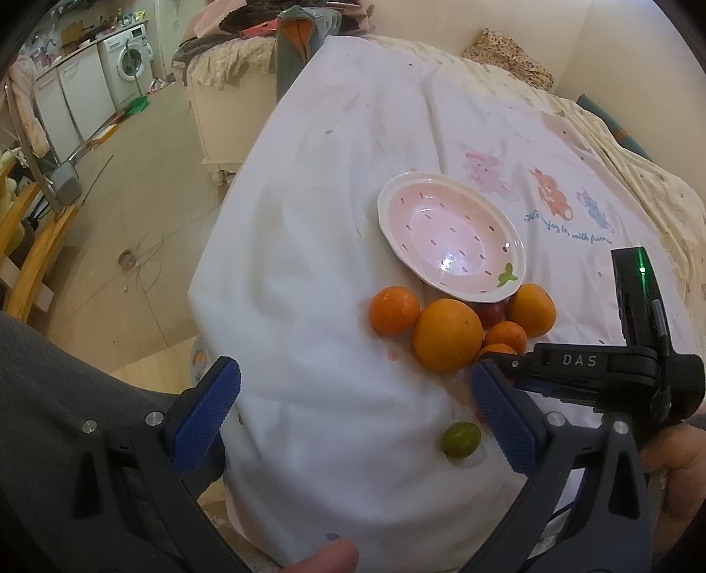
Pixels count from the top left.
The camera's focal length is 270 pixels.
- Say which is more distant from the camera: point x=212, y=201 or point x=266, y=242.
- Point x=212, y=201
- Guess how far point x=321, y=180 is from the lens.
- 28.8 cm
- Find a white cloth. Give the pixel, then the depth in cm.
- x=308, y=308, 21.8 cm
